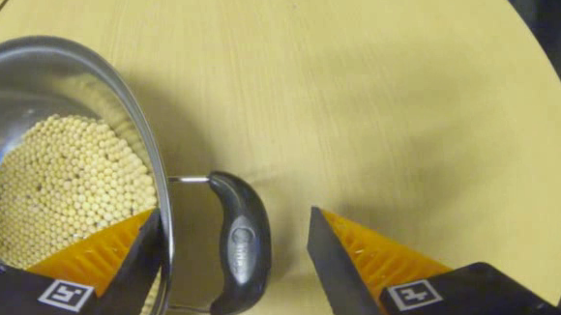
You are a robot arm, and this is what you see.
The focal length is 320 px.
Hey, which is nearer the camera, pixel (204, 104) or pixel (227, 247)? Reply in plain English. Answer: Pixel (227, 247) is nearer the lens.
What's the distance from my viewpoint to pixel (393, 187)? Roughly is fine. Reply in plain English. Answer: It's roughly 21 centimetres from the lens.
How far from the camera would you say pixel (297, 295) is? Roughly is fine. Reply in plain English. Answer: Roughly 18 centimetres from the viewpoint.
